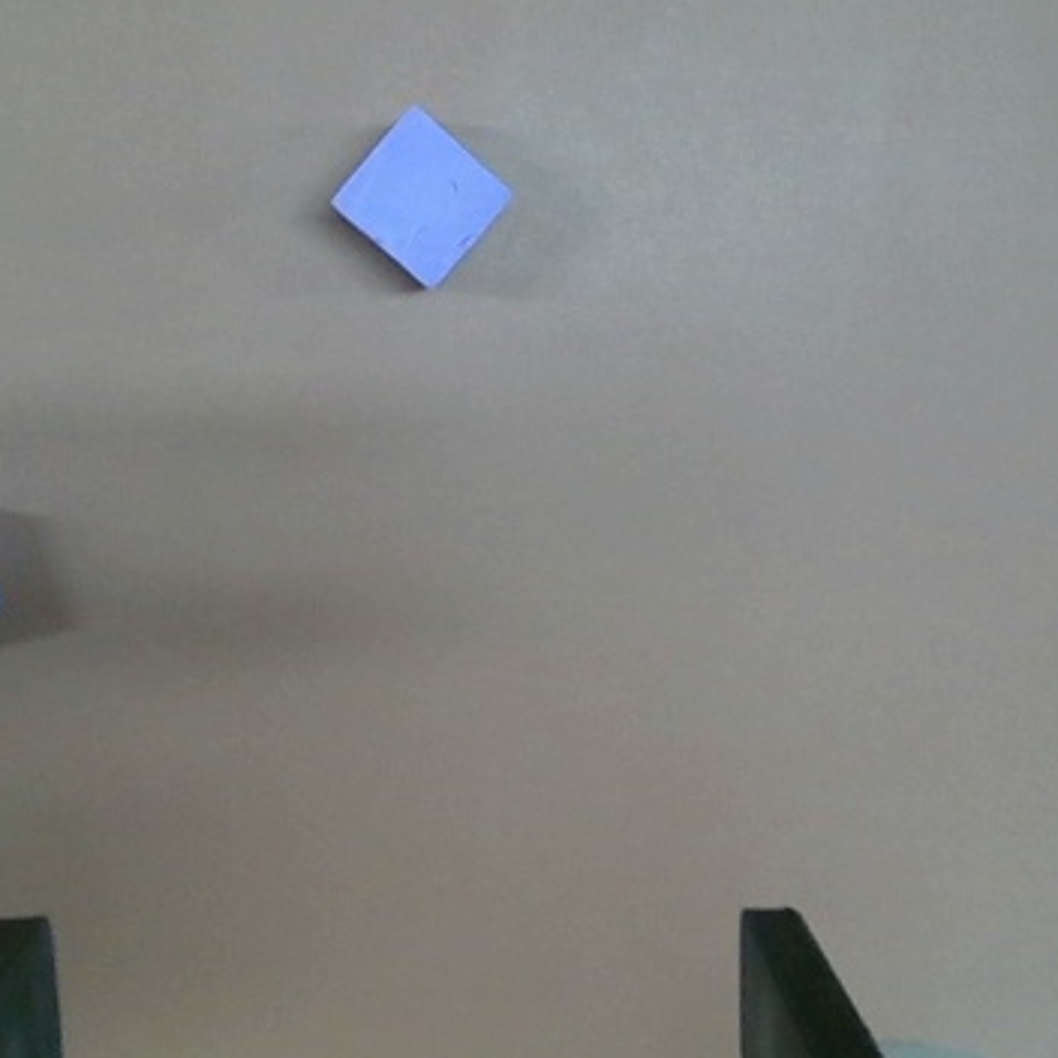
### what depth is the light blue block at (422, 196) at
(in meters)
0.528

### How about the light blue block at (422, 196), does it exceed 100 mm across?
no

